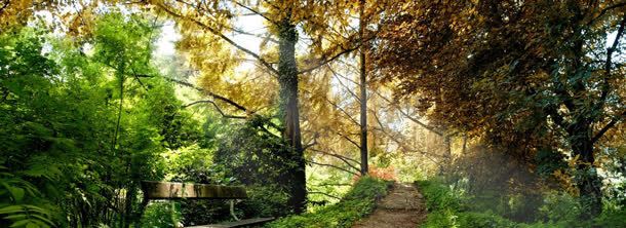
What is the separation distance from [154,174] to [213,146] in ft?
17.9

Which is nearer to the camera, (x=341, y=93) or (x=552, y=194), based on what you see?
(x=552, y=194)

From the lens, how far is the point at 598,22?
414 centimetres

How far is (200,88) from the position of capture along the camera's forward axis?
10.3m

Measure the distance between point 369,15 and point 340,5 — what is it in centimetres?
197

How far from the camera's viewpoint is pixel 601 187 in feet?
17.1

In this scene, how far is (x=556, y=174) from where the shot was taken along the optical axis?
16.3 ft

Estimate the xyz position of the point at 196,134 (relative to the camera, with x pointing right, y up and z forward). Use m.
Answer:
(-2.97, -0.51, 9.56)

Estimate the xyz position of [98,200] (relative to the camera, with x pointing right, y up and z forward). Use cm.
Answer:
(-232, -93, 405)

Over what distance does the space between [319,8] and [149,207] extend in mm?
4436

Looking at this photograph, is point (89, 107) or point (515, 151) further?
point (515, 151)

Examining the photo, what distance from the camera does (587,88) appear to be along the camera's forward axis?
4457 mm

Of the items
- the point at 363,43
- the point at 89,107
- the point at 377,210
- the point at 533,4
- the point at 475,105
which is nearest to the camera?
the point at 89,107

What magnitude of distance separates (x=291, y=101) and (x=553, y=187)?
689cm

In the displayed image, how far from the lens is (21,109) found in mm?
2836

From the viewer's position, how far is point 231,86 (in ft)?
38.9

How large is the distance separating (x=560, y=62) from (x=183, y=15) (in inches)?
302

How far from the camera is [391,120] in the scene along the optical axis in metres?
18.1

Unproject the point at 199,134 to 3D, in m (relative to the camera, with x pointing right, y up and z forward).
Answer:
(-2.94, -0.52, 9.73)

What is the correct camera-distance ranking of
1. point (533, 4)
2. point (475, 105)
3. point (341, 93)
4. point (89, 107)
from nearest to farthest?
1. point (89, 107)
2. point (533, 4)
3. point (475, 105)
4. point (341, 93)

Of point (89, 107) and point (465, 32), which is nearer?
point (89, 107)

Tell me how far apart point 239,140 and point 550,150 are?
23.0ft

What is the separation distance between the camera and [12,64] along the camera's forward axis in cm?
288
